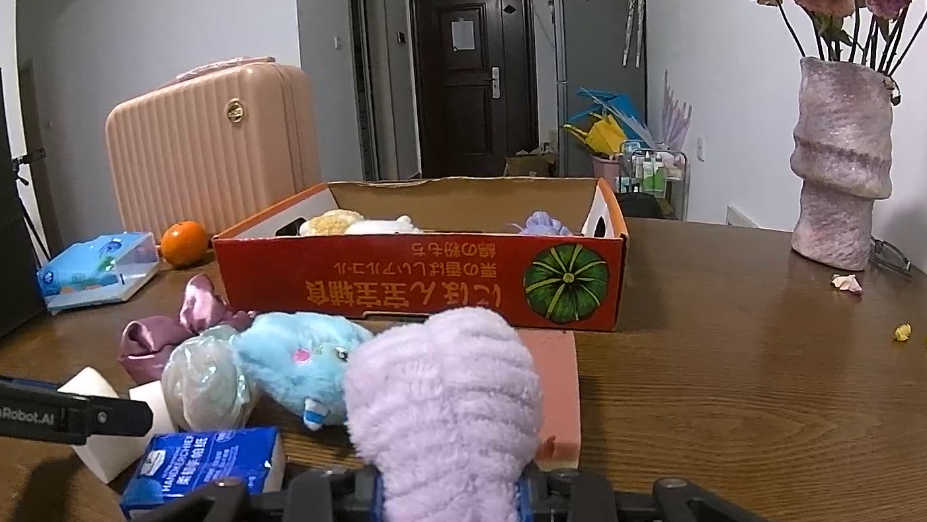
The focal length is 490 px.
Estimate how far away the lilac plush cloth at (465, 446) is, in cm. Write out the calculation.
Real span ≈ 4.2 cm
Edges: (358, 452), (537, 442)
Apparent span = √((537 - 358)² + (452 - 442)²) = 179 px
Depth = focal length × real span / apparent span = 490 × 4.2 / 179 = 11.5 cm
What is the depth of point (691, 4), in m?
1.435
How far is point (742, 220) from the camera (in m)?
1.201
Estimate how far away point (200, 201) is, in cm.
57.9
